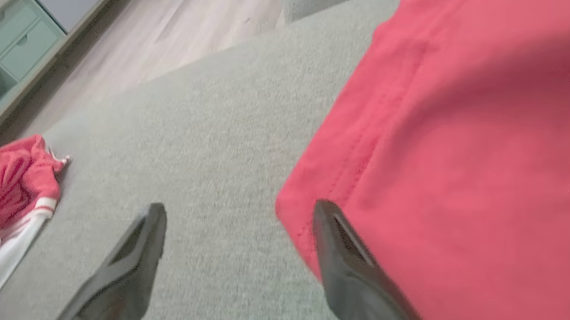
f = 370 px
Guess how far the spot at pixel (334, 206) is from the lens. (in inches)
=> ~4.1 in
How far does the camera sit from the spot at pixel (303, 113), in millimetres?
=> ~213 mm
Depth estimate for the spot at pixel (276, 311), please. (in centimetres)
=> ~14.1 cm
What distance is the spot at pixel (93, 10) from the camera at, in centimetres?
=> ~230.7 cm
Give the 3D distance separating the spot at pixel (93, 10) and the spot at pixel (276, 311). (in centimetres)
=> ~270.1 cm
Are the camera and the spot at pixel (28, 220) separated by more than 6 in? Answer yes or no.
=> yes
